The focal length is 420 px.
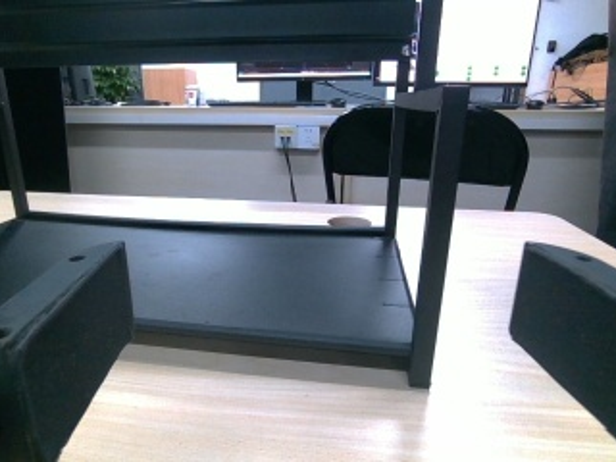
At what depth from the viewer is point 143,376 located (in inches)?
8.19

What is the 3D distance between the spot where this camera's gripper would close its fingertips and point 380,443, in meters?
0.10

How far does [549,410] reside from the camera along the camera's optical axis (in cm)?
19.8

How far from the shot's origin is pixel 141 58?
33.7 cm

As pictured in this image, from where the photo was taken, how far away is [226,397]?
0.640 feet

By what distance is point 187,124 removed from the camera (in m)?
1.60

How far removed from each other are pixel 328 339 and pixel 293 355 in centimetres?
2.8

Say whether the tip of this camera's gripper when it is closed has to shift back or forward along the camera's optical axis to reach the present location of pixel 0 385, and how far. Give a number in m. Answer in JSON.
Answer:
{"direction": "back", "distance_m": 0.059}

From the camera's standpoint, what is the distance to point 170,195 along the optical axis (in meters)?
1.70

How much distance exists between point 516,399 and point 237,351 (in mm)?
141

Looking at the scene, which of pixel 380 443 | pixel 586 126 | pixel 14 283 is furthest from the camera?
pixel 586 126

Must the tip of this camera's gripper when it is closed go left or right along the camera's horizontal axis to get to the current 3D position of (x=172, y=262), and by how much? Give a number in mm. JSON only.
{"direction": "left", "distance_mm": 107}

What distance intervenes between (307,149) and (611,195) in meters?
0.95

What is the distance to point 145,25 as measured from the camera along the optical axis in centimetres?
32.8

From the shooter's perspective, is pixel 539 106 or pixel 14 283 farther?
pixel 539 106

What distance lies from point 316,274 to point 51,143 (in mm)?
1394

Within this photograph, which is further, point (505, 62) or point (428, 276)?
point (505, 62)

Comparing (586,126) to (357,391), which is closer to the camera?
(357,391)

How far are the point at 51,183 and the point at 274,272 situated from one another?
4.492ft

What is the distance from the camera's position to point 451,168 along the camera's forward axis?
0.17m

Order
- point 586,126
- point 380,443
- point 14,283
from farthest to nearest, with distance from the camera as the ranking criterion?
point 586,126, point 14,283, point 380,443

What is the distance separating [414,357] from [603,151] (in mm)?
1369

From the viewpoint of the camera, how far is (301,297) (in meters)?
0.27

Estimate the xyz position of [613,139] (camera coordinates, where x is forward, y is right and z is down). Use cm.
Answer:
(123.9, 86.6, -26.1)

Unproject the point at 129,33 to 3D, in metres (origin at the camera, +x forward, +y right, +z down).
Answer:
(0.332, -0.146, -0.161)

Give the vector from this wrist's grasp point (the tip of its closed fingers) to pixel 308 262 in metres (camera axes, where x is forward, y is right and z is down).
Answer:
(0.211, -0.002, 0.018)

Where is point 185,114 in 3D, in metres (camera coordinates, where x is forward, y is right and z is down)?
(1.578, -0.470, -0.447)
